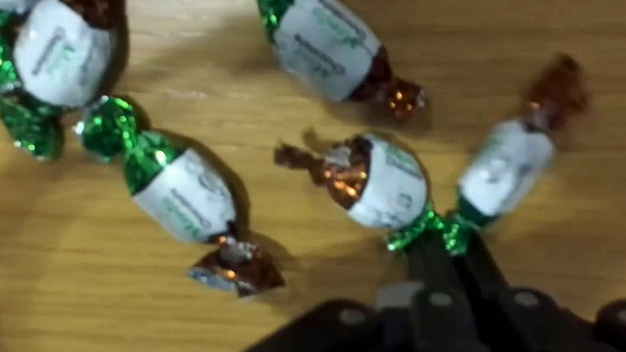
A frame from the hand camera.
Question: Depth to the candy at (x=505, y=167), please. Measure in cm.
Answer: 14.7cm

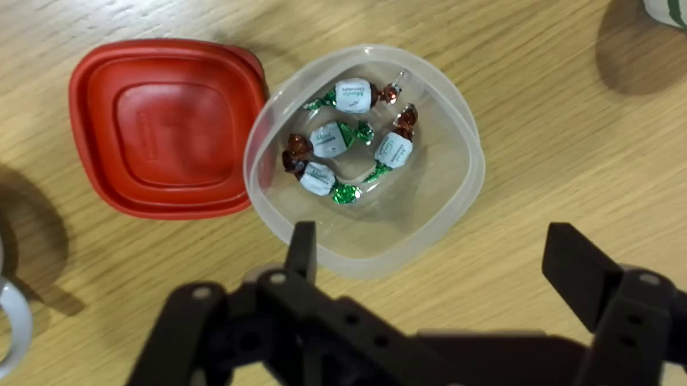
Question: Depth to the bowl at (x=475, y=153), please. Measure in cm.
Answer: 22.6cm

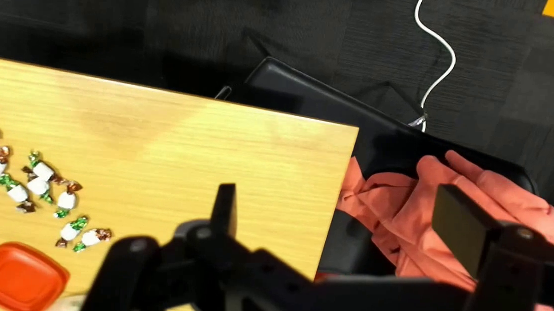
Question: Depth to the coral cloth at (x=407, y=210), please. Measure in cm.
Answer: 66.8cm

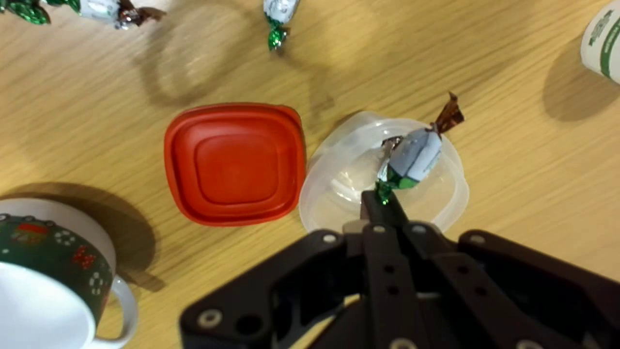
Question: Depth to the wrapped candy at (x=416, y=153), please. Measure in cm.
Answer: 14.8cm

